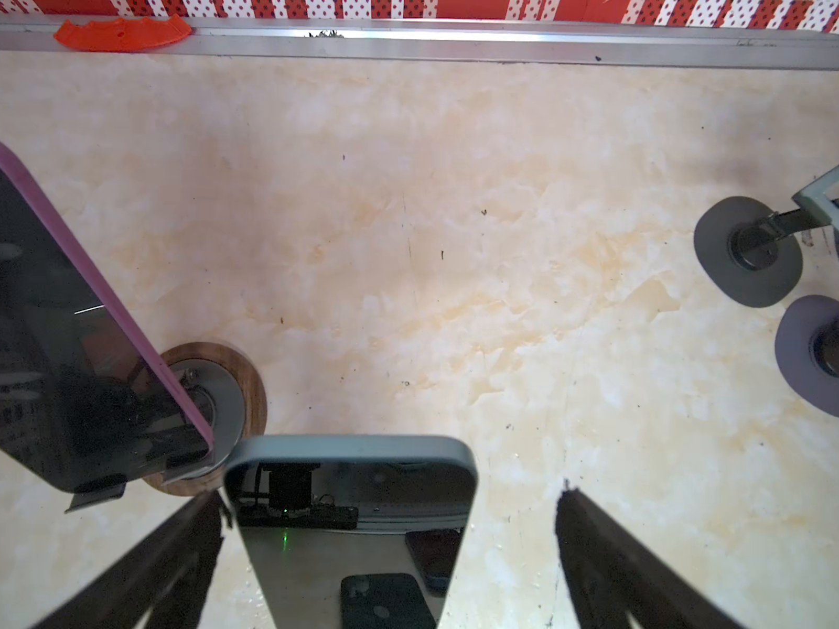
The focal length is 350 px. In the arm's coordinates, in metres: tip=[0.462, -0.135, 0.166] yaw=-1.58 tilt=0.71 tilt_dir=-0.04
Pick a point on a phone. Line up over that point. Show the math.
Phone: pixel (330, 499)
Going straight down, the gripper lands at: (384, 509)
Offset right in the image ~ -0.015 m
Offset up in the image ~ 0.002 m
Image right, in the arm's axes = (cos(yaw), sin(yaw)) = (cos(-1.58), sin(-1.58)) = (-0.009, -1.000)
Image up, in the arm's axes = (-sin(yaw), cos(yaw)) = (1.000, -0.009)
Move = offset right * image right + offset up * image up = -0.015 * (-0.009, -1.000) + 0.002 * (1.000, -0.009) = (0.002, 0.015) m
Goal = tip + move = (0.462, -0.135) + (0.002, 0.015) = (0.464, -0.120) m
Distance to move = sqrt(0.002**2 + 0.015**2) = 0.015 m
Lined up already (within 0.02 m)? 0.015 < 0.02, so yes
